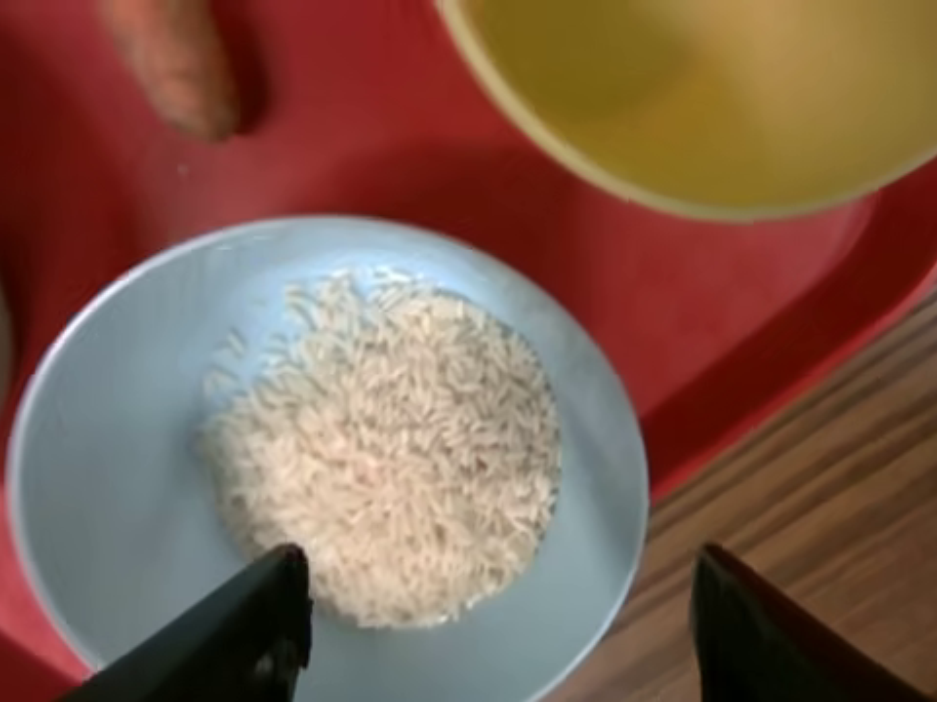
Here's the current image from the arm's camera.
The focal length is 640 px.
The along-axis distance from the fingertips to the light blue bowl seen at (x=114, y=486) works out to 1.6 inches.
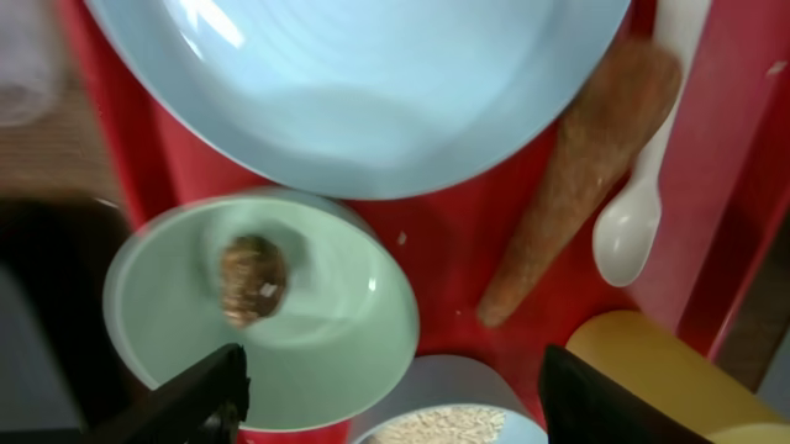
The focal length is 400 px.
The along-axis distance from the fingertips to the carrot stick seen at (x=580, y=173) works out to 3.1 inches.
